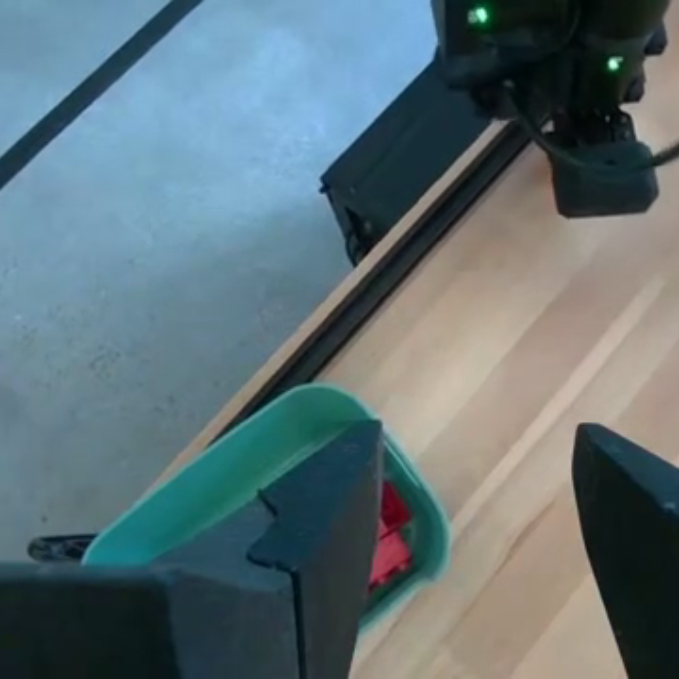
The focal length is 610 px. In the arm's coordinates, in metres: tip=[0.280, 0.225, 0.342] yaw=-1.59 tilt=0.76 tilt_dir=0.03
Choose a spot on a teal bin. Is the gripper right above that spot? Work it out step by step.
Teal bin: pixel (295, 425)
Going straight down, the gripper lands at: (460, 570)
Offset right in the image ~ -0.111 m
Offset up in the image ~ 0.089 m
Image right, in the arm's axes = (cos(yaw), sin(yaw)) = (cos(-1.59), sin(-1.59)) = (-0.019, -1.000)
Image up, in the arm's axes = (-sin(yaw), cos(yaw)) = (1.000, -0.019)
Move = offset right * image right + offset up * image up = -0.111 * (-0.019, -1.000) + 0.089 * (1.000, -0.019) = (0.091, 0.109) m
Goal = tip + move = (0.280, 0.225) + (0.091, 0.109) = (0.371, 0.334) m
Distance to move = sqrt(0.091**2 + 0.109**2) = 0.142 m
Lined up (within 0.02 m)? 0.142 >= 0.02, so no
